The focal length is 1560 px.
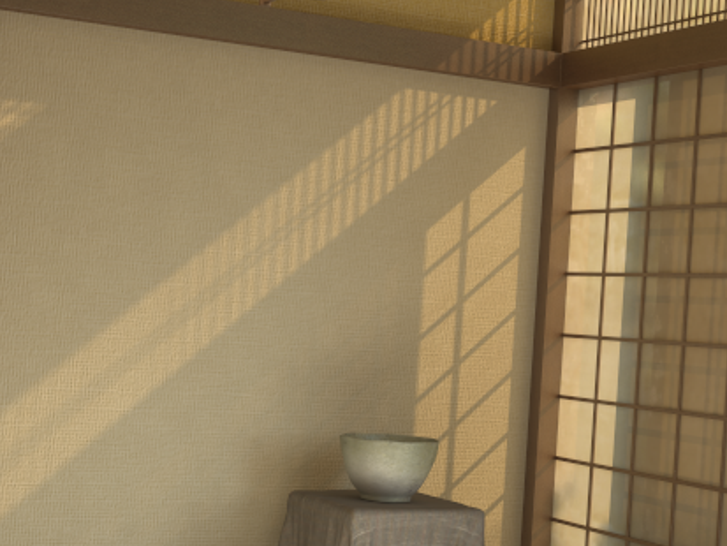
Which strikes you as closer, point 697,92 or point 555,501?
point 697,92

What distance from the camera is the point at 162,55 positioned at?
5.65 meters

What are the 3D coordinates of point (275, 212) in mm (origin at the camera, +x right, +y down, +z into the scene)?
(-330, -227, 5853)

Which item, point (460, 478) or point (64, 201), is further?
point (460, 478)

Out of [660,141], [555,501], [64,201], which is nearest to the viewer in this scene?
[64,201]

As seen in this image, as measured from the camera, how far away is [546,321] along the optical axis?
6329 mm

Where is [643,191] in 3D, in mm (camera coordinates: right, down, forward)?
(1065, -311, 5964)

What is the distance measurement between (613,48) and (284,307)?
5.30 ft

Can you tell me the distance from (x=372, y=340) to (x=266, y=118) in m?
0.95

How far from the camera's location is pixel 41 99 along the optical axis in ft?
17.8

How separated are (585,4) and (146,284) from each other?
217 cm

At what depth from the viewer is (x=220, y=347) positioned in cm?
575

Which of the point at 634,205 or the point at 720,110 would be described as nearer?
the point at 720,110

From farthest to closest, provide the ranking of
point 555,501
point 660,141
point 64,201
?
point 555,501
point 660,141
point 64,201

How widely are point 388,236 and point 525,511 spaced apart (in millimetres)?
1279

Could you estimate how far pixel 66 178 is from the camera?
5482 millimetres

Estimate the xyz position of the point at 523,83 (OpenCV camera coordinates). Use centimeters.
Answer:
(64, -76, 631)

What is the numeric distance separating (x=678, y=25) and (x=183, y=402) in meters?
2.30

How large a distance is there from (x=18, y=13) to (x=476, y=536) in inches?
95.3

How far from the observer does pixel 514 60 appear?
6254mm

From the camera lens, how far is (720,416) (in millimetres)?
5469

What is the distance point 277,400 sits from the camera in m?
5.86

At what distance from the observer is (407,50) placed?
19.8 feet
